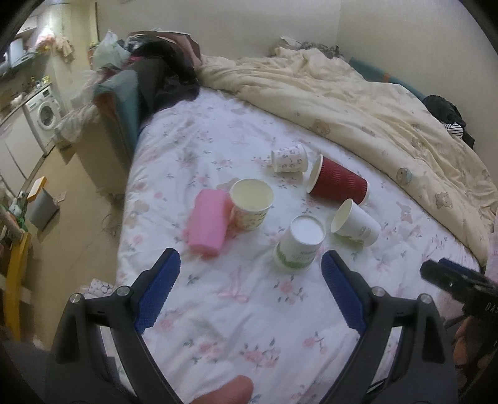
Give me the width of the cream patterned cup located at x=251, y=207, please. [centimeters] 6.1 centimeters.
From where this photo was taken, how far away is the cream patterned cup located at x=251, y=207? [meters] 0.288 meters.
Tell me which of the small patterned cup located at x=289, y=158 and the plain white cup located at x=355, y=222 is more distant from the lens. The small patterned cup.
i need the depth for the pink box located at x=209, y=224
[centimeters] 27.9 centimeters.
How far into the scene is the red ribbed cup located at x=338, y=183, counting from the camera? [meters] 0.352 meters.
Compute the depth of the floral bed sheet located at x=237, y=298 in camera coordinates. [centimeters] 25.3 centimeters.
